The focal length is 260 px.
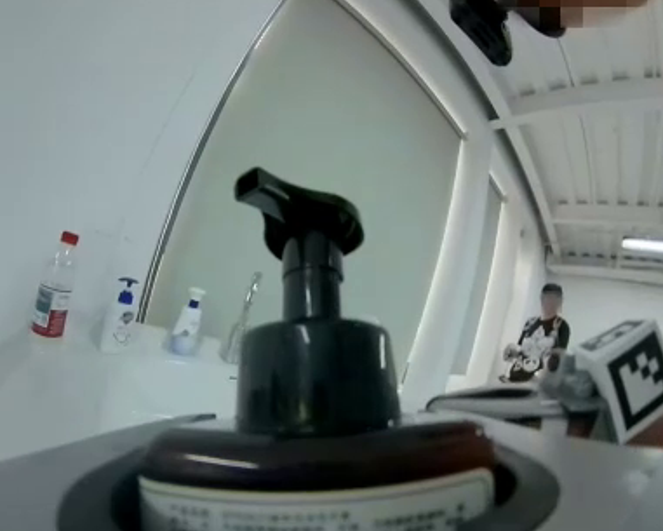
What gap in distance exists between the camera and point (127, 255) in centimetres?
53.1

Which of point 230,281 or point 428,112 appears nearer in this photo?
point 230,281

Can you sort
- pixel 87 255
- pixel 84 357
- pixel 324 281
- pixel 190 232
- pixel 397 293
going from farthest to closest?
pixel 397 293 → pixel 190 232 → pixel 87 255 → pixel 84 357 → pixel 324 281

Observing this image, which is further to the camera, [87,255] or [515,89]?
[515,89]

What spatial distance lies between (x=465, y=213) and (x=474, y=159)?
458mm

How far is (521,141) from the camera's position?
1840 mm

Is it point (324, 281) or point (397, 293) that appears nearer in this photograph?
point (324, 281)

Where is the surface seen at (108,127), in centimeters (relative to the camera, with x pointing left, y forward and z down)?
(53.0, 47.5, -34.7)

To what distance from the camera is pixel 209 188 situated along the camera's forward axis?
0.817 meters

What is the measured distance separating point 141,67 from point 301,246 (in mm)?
803

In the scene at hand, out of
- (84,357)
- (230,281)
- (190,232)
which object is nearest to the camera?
(84,357)

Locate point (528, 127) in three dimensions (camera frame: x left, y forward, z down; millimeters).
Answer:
(-1665, 1837, -1175)

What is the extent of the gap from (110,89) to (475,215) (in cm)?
200.1

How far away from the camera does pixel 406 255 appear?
1.476m

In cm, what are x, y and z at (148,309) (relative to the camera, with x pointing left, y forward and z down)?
(58.4, 71.8, 13.4)

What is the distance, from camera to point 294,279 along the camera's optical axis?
10.4 cm

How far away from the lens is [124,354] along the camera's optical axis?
1.462ft

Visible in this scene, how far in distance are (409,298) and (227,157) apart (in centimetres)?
122.2

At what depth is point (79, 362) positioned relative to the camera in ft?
1.090

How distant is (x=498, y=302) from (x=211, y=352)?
259.7 centimetres

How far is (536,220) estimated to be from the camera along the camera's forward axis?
2.863 metres

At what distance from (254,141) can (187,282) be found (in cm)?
56.3

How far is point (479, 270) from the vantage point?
85.51 inches
